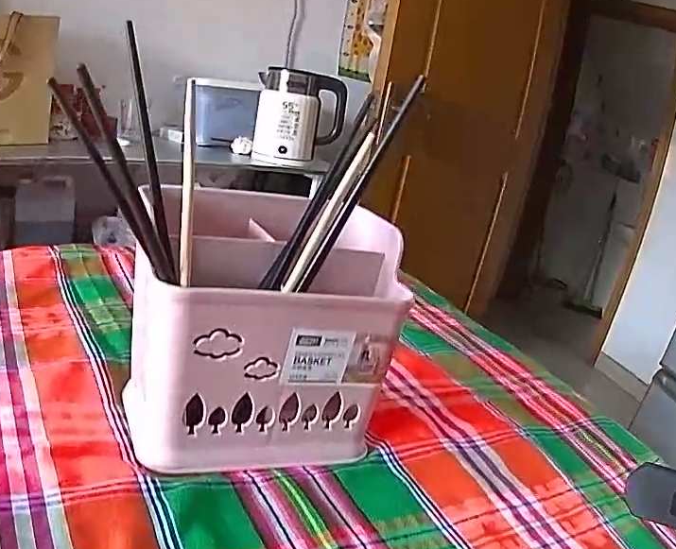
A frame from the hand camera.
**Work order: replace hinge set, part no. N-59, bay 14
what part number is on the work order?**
The part number is N-59.

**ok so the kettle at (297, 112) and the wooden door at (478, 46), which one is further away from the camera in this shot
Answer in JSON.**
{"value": "wooden door"}

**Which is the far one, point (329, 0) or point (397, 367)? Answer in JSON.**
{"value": "point (329, 0)"}

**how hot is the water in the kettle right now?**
Can't tell the water temperature from a photo.

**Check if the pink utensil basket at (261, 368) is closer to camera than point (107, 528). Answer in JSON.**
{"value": false}

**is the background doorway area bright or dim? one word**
Dim

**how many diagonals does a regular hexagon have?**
9 diagonals

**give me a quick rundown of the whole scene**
Indoor room with a pink plastic holder full of dark and light sticks on a table with a bright plaid cloth. Behind it there's a counter with a kettle and other items, plus a brown door and an open doorway on the right.

